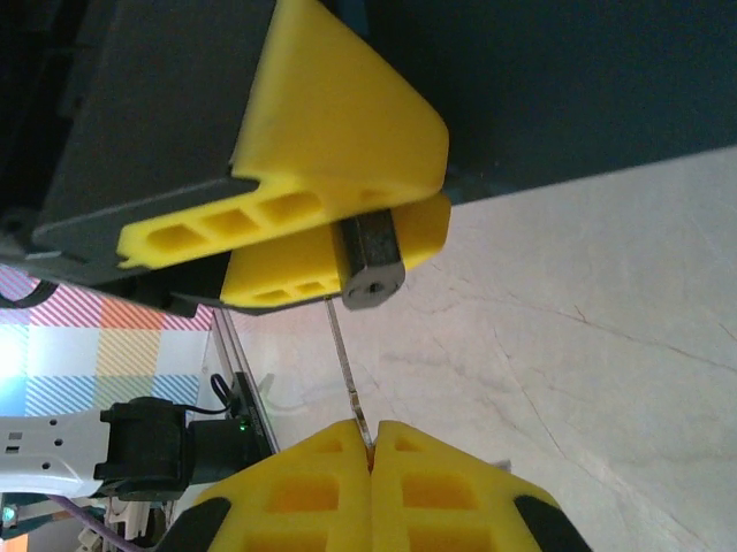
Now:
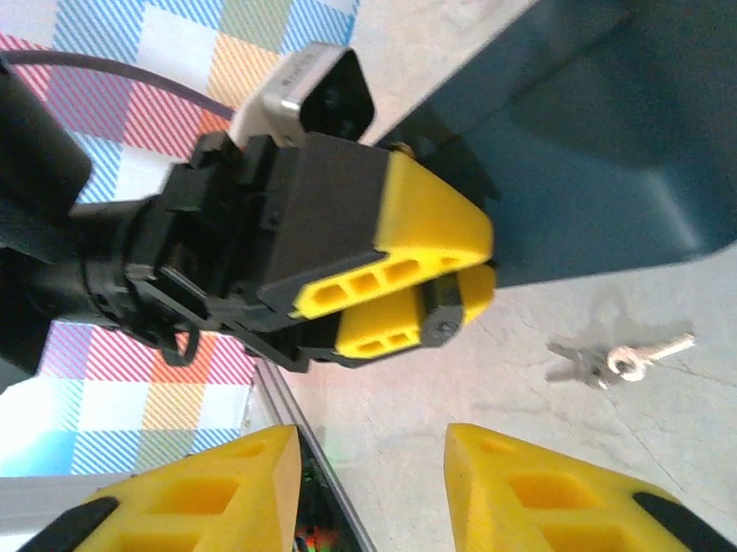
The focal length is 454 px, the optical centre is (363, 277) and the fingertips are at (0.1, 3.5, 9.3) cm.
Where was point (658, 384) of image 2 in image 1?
[552, 335]
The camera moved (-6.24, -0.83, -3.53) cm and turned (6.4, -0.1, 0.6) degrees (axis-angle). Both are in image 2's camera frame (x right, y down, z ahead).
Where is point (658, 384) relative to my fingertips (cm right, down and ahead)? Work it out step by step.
Same point in image 1: (552, 335)
Lens distortion: small
Corrected for the turn = (552, 335) rotated by (-6.4, 0.1, -0.6) degrees = (558, 386)
Parallax in x = 558 − 658 = -100 px
Pixels from centre = 558 − 363 = 195 px
Depth = (focal length × move right − pixels from centre × move ahead) ÷ parallax = (454 × (-6.24) − 195 × (-3.53)) ÷ (-100) = (-2832.96 − (-688.35)) ÷ (-100) = -2144.61 ÷ (-100) = 21.4 cm
Right of the camera ≈ 14.1 cm
Down from the camera ≈ 5.1 cm
From the fingertips = (right, down, depth) − fingertips = (14.1, 5.1, 21.4) − (0.1, 3.5, 9.3) = (14.0, 1.6, 12.1) cm
Between the fingers? no
